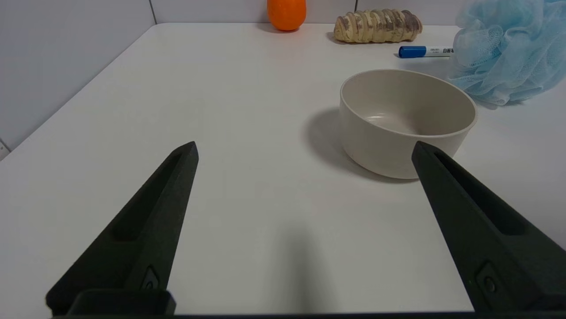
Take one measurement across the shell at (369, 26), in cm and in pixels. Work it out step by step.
Physical size ≈ 15.8 cm
Edges: (334, 28), (421, 24)
Size in pixels = √((421 − 334)² + (28 − 24)²) = 87 px
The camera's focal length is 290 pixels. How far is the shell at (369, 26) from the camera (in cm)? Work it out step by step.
Depth = focal length × physical size / size in pixels = 290 × 15.8 / 87 = 52.7 cm
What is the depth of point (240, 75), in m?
0.416
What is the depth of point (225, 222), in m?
0.222
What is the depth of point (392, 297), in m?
0.178
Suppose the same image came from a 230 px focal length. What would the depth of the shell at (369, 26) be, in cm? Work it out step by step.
Depth = focal length × physical size / size in pixels = 230 × 15.8 / 87 = 41.8 cm
